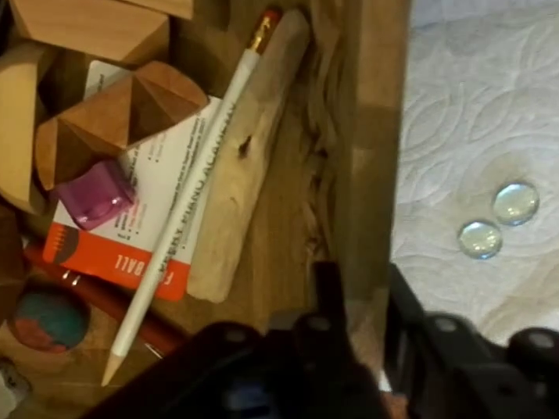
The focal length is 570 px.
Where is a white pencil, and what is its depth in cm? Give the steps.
Position in the image: (183, 209)
Edge pixels: (105, 384), (271, 9)
Apparent size = √((271 − 105)² + (384 − 9)²) = 410 px
Physical size ≈ 18.2 cm
Depth = focal length × physical size ÷ apparent size = 570 × 18.2 ÷ 410 = 25.3 cm
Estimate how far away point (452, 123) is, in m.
0.254
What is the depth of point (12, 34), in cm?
22.5
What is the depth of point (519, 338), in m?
0.122
